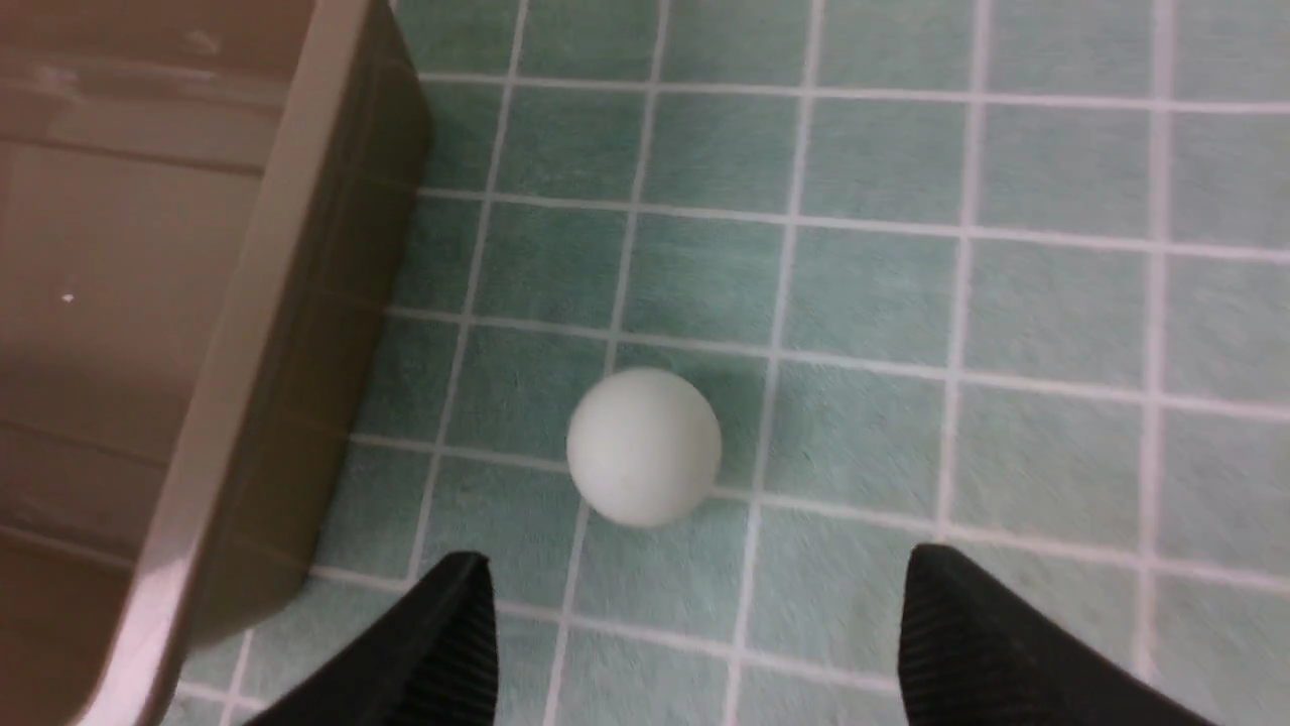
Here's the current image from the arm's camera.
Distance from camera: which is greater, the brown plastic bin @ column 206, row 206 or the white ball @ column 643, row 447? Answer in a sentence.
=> As for the brown plastic bin @ column 206, row 206 and the white ball @ column 643, row 447, the farther away is the brown plastic bin.
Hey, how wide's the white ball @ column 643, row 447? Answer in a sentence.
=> For the white ball @ column 643, row 447, the width is 1.5 inches.
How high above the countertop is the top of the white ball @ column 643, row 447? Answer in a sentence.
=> Measured up from the countertop, the highest point of the white ball @ column 643, row 447 is at 1.5 inches.
